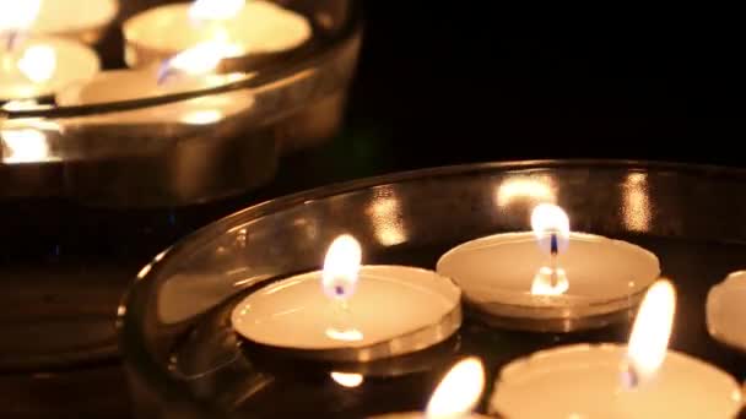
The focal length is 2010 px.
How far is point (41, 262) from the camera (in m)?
0.394
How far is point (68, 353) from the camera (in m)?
0.366
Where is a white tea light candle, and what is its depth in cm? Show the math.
Position in the image: (350, 309)
Opposite edges: (232, 316), (458, 304)
Size in pixels = √((458 - 232)² + (316 - 304)²) = 226 px
Real size ≈ 3.8 cm
Depth = focal length × real size / size in pixels = 2010 × 3.8 / 226 = 33.8 cm
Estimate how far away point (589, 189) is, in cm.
36.0
